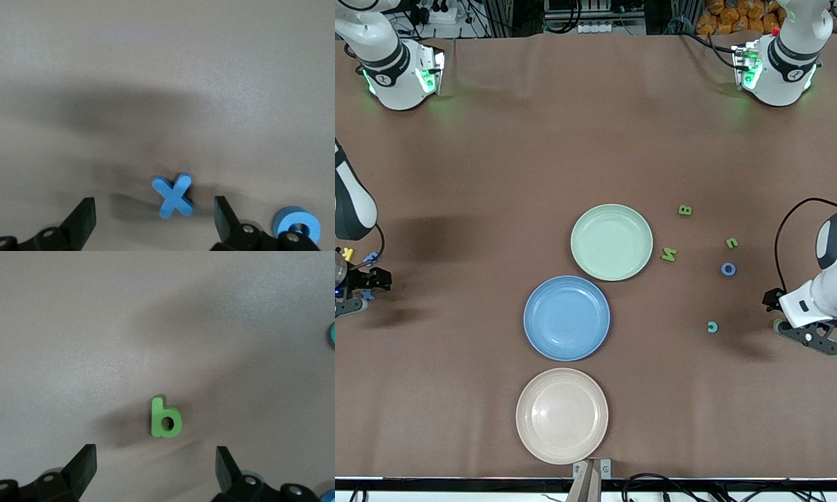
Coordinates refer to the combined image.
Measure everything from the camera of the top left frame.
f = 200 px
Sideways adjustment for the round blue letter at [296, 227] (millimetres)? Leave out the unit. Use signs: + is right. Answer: 112
